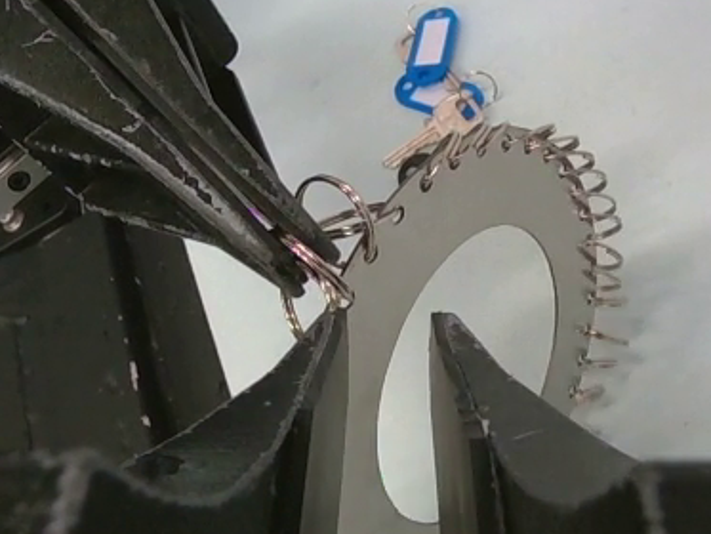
Along the viewing direction, how far away is pixel (x=286, y=63)? Measure in m. A rough figure will do. Approximately 0.42 meters
Which is further off, pixel (x=456, y=61) or pixel (x=620, y=210)? Pixel (x=456, y=61)
Compared with pixel (x=595, y=84), is pixel (x=42, y=231) farther from the camera? Yes
Estimate depth: pixel (x=403, y=489). Measure in m. A rough figure will do. Approximately 0.29 meters
